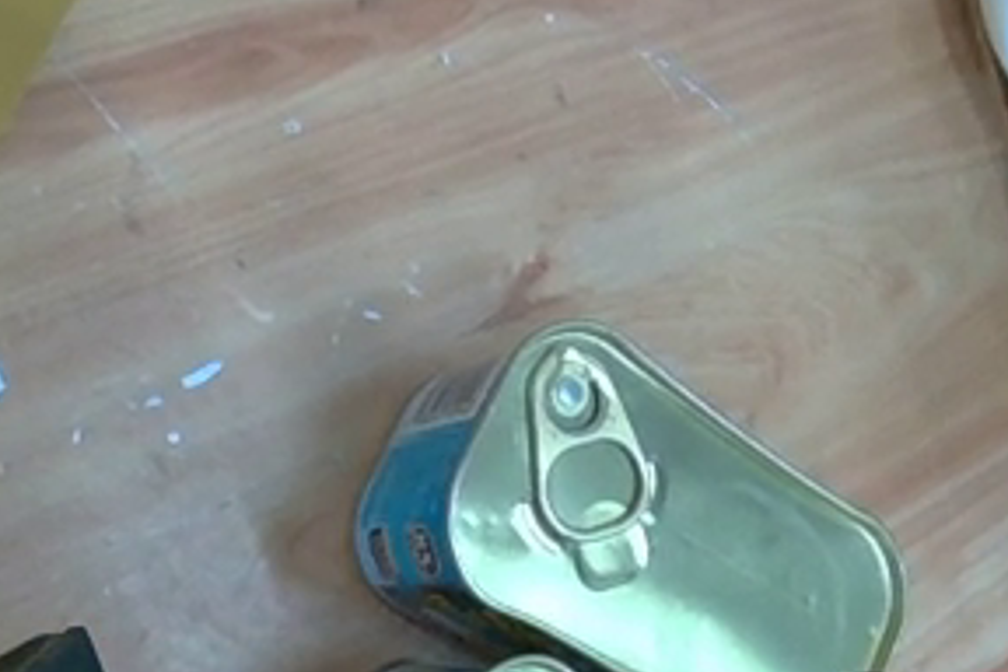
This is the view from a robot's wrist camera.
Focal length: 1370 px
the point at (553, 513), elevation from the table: 0.049 m
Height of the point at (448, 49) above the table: 0.000 m
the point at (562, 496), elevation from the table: 0.048 m
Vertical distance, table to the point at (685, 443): 0.048 m
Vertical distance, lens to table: 0.253 m
